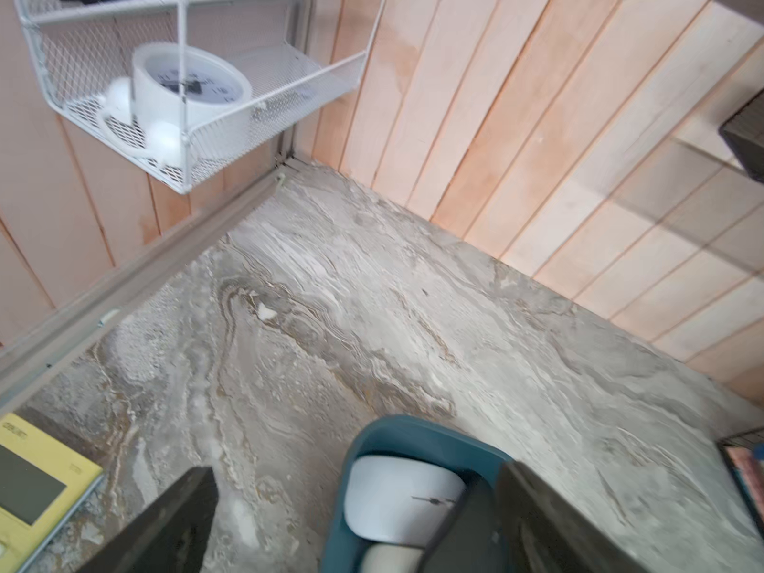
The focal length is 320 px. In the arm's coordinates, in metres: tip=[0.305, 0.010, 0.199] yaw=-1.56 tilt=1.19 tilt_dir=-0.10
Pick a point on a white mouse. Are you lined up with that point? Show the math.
White mouse: at (400, 494)
Where the gripper would land, going straight down: (282, 542)
Gap right in the picture ≈ 0.087 m
Gap up in the picture ≈ 0.029 m
Picture right, in the arm's axes = (cos(yaw), sin(yaw)) = (cos(-1.56), sin(-1.56)) = (0.011, -1.000)
Picture up, in the arm's axes = (-sin(yaw), cos(yaw)) = (1.000, 0.011)
Move = gap right × picture right + gap up × picture up = 0.087 × (0.011, -1.000) + 0.029 × (1.000, 0.011) = (0.030, -0.087) m
Goal = tip + move = (0.305, 0.010) + (0.030, -0.087) = (0.335, -0.077) m
Distance to move = √(0.030² + (-0.087)²) = 0.092 m
Lined up (within 0.02 m)? 0.092 ≥ 0.02, so no
